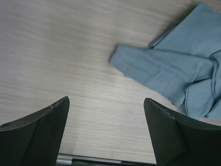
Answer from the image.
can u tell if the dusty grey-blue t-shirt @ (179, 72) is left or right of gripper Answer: Right.
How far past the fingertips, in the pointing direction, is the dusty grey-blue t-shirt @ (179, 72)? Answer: 15.1 cm.
